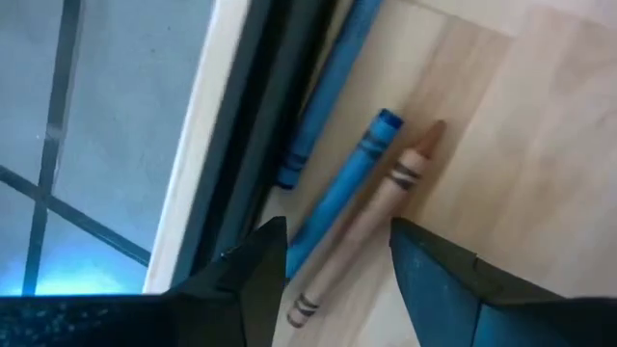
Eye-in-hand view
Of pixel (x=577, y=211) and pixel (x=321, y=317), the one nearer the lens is pixel (x=577, y=211).
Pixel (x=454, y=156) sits 9.6 centimeters from the camera.
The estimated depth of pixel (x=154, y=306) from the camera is 3.5 centimeters.
